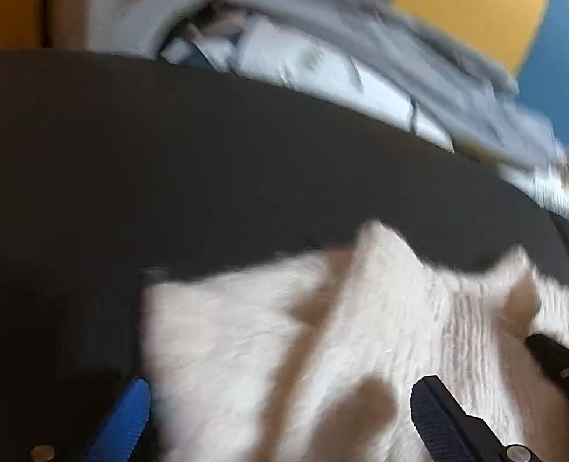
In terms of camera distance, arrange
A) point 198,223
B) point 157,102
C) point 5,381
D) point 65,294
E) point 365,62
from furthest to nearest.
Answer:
point 365,62
point 157,102
point 198,223
point 65,294
point 5,381

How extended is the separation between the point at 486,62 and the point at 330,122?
25.85 inches

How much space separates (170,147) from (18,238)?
0.101 m

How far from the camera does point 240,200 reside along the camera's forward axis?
190mm

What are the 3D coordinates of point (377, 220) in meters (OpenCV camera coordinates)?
(0.055, -0.007, 0.209)

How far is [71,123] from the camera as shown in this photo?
0.196 meters

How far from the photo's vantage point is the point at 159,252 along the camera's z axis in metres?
0.159

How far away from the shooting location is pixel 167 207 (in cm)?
17.5

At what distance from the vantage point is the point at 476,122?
596mm

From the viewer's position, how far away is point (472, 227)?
23.6cm

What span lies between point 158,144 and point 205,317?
0.116m

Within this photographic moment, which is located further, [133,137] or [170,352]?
[133,137]

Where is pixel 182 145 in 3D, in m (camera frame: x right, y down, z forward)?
(-0.060, -0.052, 0.206)

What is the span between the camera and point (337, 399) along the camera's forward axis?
0.391 feet

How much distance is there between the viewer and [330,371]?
12.6 centimetres

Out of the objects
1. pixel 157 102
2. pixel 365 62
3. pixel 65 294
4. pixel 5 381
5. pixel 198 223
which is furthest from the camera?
pixel 365 62

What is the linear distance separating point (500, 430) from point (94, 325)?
17.9cm

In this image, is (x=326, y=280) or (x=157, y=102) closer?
(x=326, y=280)

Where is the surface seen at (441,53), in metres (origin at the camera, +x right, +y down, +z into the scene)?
(0.320, -0.375, 0.630)

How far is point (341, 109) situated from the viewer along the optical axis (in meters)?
0.276

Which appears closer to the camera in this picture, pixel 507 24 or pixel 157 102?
pixel 157 102

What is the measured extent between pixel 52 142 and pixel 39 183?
0.036 m
